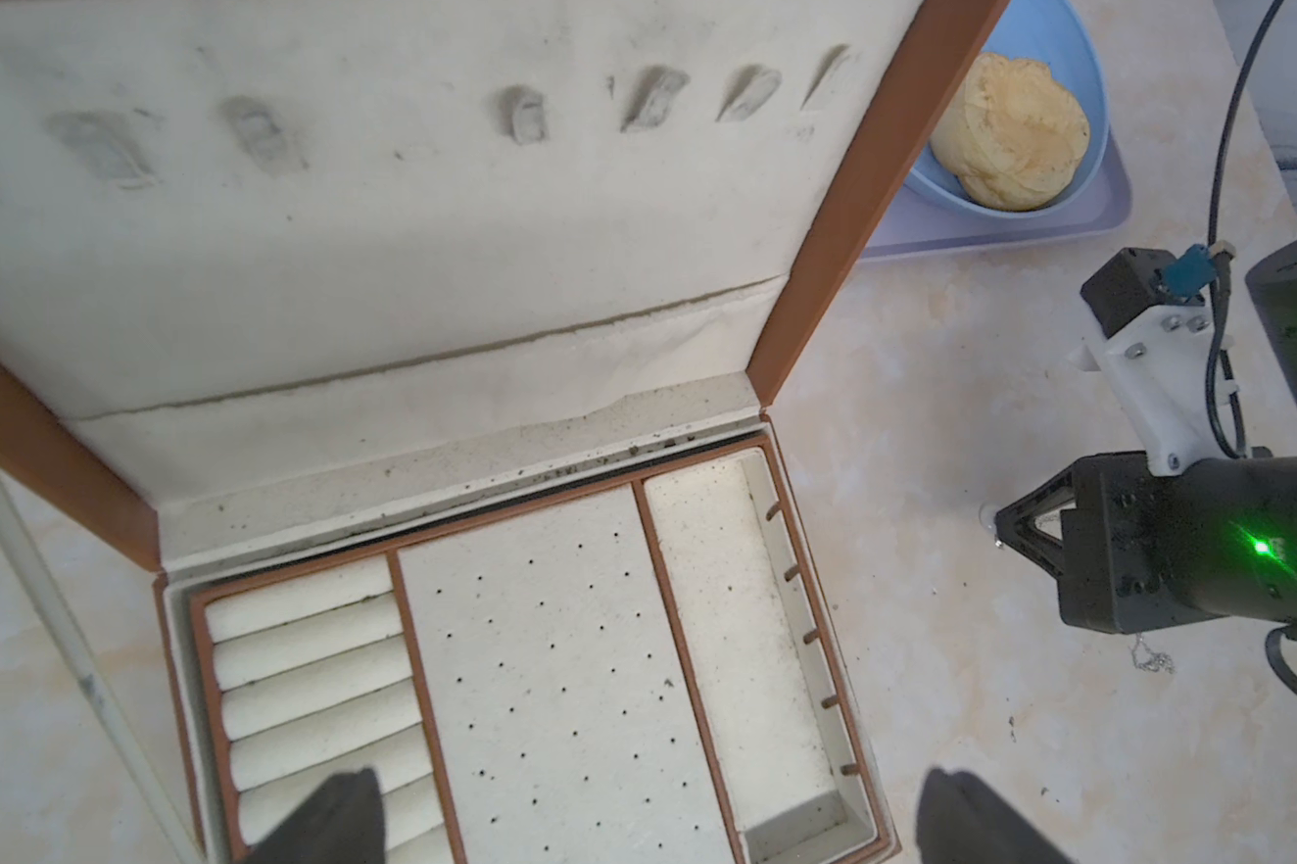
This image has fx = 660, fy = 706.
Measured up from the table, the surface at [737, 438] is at 0.056 m.
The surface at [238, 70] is 0.191 m above the table.
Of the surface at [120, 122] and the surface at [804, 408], the surface at [120, 122] is higher.
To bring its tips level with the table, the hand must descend 0.203 m.
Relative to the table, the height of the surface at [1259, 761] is 0.000 m.
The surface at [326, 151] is 0.174 m above the table.
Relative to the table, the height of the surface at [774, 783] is 0.056 m.
